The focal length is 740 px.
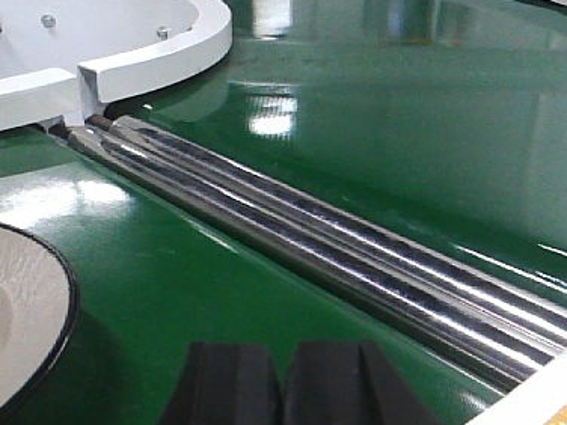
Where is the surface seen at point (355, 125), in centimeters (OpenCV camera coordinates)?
(6.5, -7.9, 67.6)

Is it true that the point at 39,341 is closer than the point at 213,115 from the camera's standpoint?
Yes

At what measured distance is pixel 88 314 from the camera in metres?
0.409

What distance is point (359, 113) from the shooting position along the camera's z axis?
0.703 metres

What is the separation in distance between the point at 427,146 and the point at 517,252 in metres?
0.171

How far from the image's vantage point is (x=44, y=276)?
1.170 ft

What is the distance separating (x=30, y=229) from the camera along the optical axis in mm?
496

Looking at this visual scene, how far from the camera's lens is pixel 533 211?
525 mm

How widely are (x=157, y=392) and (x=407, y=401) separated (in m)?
0.273

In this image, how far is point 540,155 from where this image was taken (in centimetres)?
61.1

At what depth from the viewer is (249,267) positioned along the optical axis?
1.494 feet

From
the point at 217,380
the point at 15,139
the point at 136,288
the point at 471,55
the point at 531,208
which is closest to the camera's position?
the point at 217,380

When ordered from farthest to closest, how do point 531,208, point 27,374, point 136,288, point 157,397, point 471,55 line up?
point 471,55, point 531,208, point 136,288, point 157,397, point 27,374

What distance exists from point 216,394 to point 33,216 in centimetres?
44.7

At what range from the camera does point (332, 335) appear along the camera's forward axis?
1.284ft

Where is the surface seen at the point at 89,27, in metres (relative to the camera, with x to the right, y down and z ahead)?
(-0.289, -0.276, 1.110)

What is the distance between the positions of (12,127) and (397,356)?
1.360 feet

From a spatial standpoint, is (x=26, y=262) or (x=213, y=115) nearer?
(x=26, y=262)

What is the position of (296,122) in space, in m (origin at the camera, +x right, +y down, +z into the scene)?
(0.012, -0.083, 0.686)

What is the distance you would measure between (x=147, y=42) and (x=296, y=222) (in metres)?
0.649

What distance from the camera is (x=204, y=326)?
40.0 cm

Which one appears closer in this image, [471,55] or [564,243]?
[564,243]

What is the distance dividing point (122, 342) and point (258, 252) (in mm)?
123
